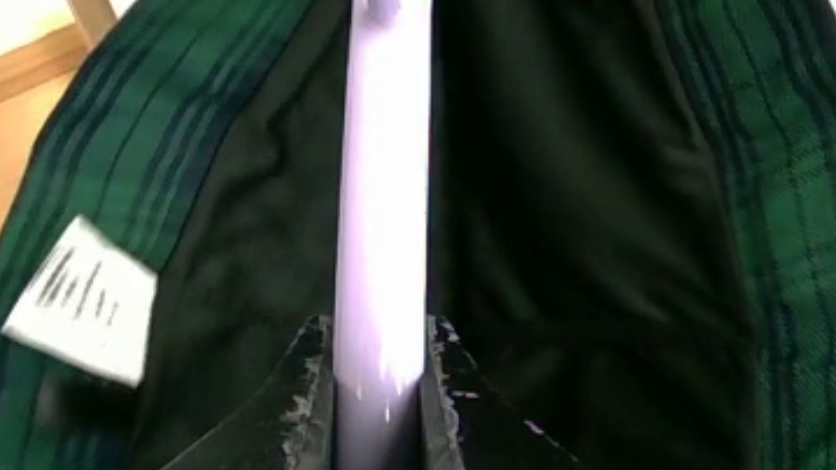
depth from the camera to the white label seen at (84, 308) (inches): 8
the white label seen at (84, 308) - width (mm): 29
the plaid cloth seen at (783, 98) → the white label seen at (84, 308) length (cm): 18
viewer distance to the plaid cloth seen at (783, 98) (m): 0.23
